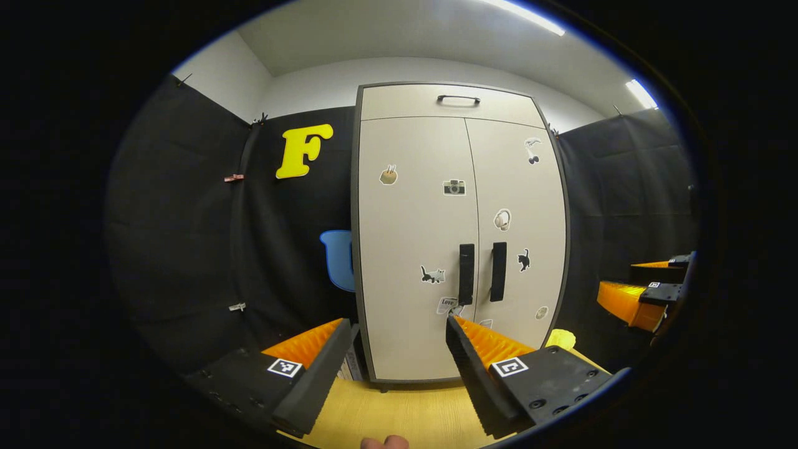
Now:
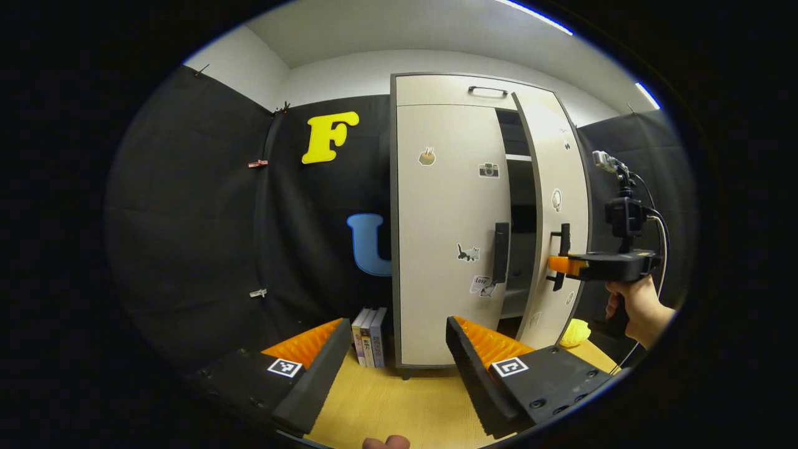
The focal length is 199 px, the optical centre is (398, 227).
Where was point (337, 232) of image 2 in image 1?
[311, 248]
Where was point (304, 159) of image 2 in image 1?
[278, 174]
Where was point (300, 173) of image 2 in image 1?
[274, 187]
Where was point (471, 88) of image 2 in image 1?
[441, 98]
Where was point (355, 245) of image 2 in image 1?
[329, 261]
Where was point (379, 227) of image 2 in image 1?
[350, 244]
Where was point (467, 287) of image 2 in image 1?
[433, 308]
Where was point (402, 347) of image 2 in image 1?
[374, 363]
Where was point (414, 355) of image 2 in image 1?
[389, 370]
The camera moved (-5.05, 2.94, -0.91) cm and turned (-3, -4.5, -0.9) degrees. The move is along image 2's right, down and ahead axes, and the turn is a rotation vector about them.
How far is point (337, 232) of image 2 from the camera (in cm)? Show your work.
In image 1: (311, 248)
Lens distortion: small
With the camera's turn undone = (311, 248) rotated by (3, 4.5, 0.9) degrees = (329, 236)
Parallax in x = 329 − 337 = -8 px, too small to triangulate
Depth ≈ 87.6 cm
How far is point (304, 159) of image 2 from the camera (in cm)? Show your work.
In image 1: (278, 174)
Lens distortion: too large to triangulate
Depth ≈ 84.7 cm
